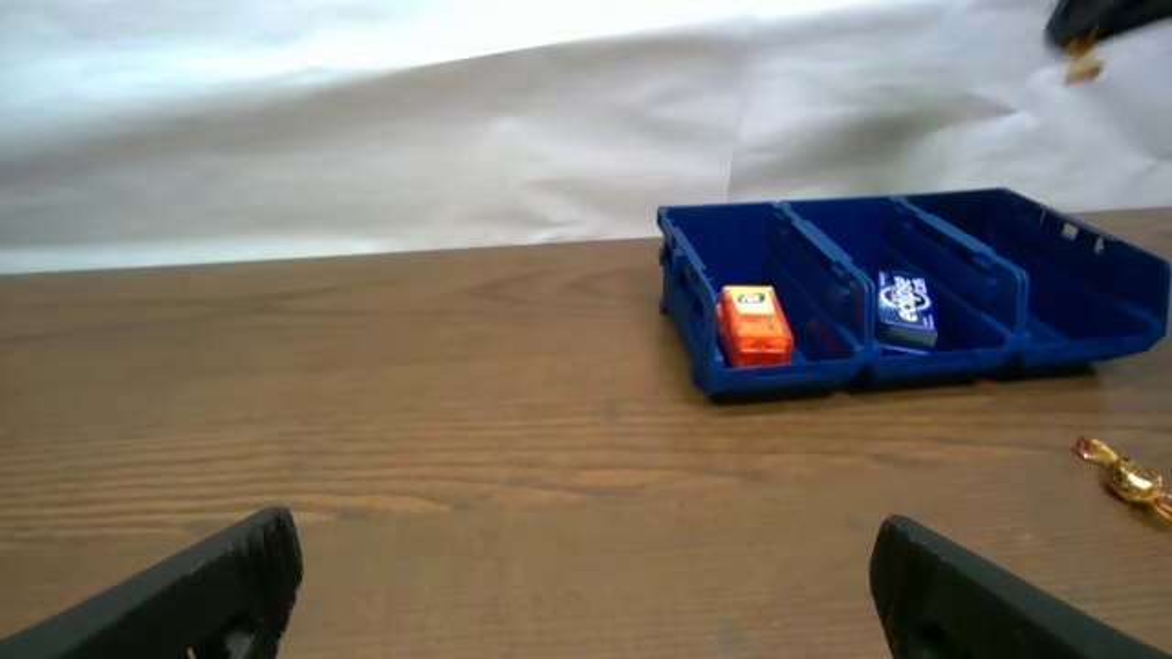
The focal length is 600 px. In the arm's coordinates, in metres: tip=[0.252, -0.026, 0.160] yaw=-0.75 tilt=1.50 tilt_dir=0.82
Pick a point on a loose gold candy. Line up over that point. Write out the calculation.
Loose gold candy: at (1127, 478)
Spot straight below the gripper: below the picture
Offset right in the picture ≈ 0.279 m
Offset up in the picture ≈ 0.182 m
Picture right, in the arm's axes = (cos(yaw), sin(yaw)) = (cos(-0.75), sin(-0.75)) = (0.732, -0.682)
Picture up, in the arm's axes = (-sin(yaw), cos(yaw)) = (0.682, 0.732)
Move = offset right * picture right + offset up * picture up = 0.279 * (0.732, -0.682) + 0.182 * (0.682, 0.732) = (0.328, -0.057) m
Goal = tip + move = (0.252, -0.026) + (0.328, -0.057) = (0.580, -0.083) m
Distance to move = sqrt(0.328^2 + (-0.057)^2) = 0.333 m
Lined up already (within 0.02 m)? 0.333 >= 0.02, so no
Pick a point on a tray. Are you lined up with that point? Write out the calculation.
Tray: at (989, 335)
Spot straight below the gripper: below the picture
Offset right in the picture ≈ 0.249 m
Offset up in the picture ≈ 0.278 m
Picture right, in the arm's axes = (cos(yaw), sin(yaw)) = (cos(-0.75), sin(-0.75)) = (0.732, -0.682)
Picture up, in the arm's axes = (-sin(yaw), cos(yaw)) = (0.682, 0.732)
Move = offset right * picture right + offset up * picture up = 0.249 * (0.732, -0.682) + 0.278 * (0.682, 0.732) = (0.372, 0.034) m
Goal = tip + move = (0.252, -0.026) + (0.372, 0.034) = (0.624, 0.008) m
Distance to move = sqrt(0.372^2 + 0.034^2) = 0.374 m
Lined up (within 0.02 m)? 0.374 >= 0.02, so no
